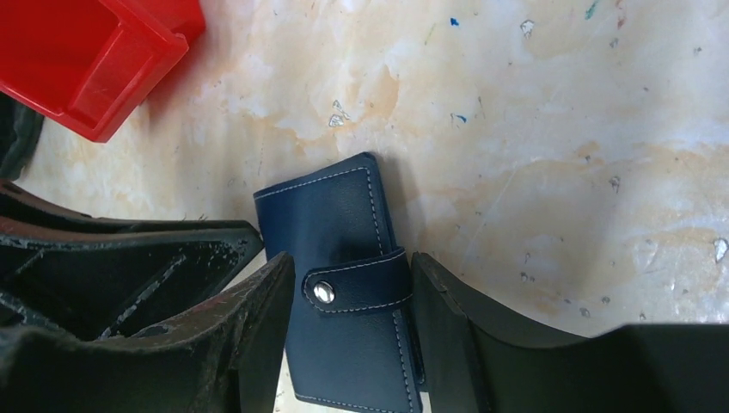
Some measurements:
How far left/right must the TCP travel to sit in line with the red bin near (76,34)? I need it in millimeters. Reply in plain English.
Taken left-right from the claw, the red bin near (76,34) is located 188 millimeters to the left.

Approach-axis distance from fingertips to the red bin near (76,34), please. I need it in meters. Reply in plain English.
To be level with the red bin near (76,34), the gripper must still advance 0.167 meters.

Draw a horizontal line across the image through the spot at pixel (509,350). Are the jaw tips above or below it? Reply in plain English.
The jaw tips appear above the spot at pixel (509,350) in the image.

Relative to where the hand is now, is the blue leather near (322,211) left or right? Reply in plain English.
Relative to the gripper, the blue leather near (322,211) is on the left.

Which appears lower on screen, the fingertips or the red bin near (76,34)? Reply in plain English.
In the 2D image, the fingertips appear lower than the red bin near (76,34).

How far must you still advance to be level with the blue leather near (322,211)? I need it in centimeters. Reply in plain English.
Along the gripper's pointing direction, the blue leather near (322,211) lies ahead of the fingertips by 2.4 centimeters.

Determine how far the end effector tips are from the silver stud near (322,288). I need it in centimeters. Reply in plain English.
Distance from the claw tips to the silver stud near (322,288) is estimated at 1.9 centimeters.

